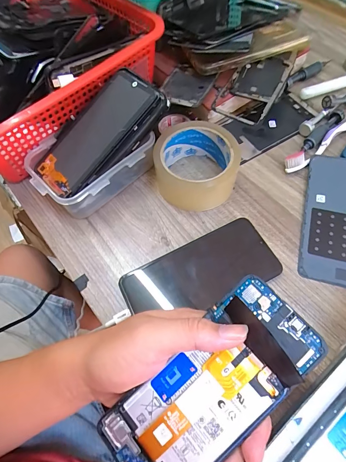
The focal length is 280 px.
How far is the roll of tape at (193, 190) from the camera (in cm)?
33.6
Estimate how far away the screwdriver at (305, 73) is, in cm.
42.4
